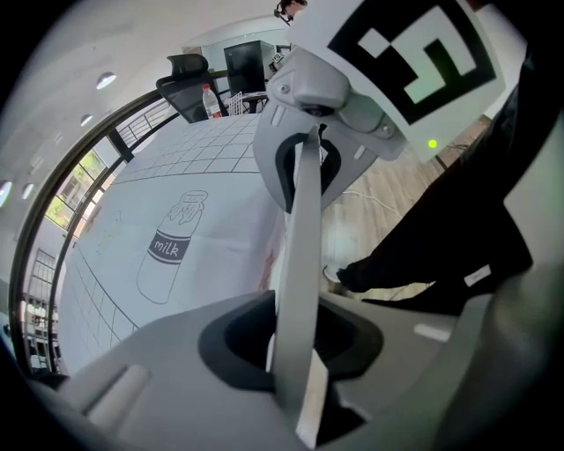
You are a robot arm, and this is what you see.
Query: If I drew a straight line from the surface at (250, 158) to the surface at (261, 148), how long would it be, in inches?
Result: Looks like 7in.
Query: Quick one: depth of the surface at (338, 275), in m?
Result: Roughly 0.81m.
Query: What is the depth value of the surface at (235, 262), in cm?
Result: Estimated at 15cm.
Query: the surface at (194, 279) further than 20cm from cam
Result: No.
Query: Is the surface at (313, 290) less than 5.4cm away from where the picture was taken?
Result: No.
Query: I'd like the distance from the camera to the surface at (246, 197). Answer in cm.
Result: Its depth is about 20cm.
